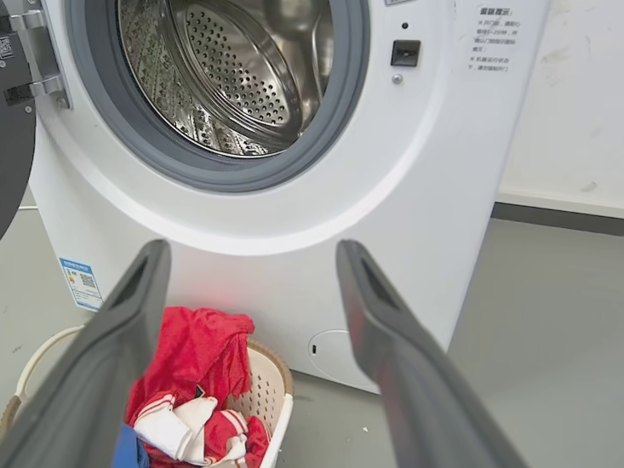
Relative to pixel x=617, y=414, how far back does the steel drum at x=231, y=37 sit in millimeters? No need to be exact.
~123 mm
Relative to pixel x=320, y=178, how far back does pixel x=566, y=375 sit in millimeters? No need to be exact.
~237 mm
Relative to pixel x=530, y=62, how far back does pixel x=610, y=30 sit in millimeters? No need to be exact.
~482 mm
Relative to pixel x=427, y=149, how far back does pixel x=312, y=177 sit in millimeters? No need to be exact.
~68 mm
Using depth, how far is pixel x=530, y=62 from pixel x=617, y=414 in millimeters? No need to be exact.
~559 mm
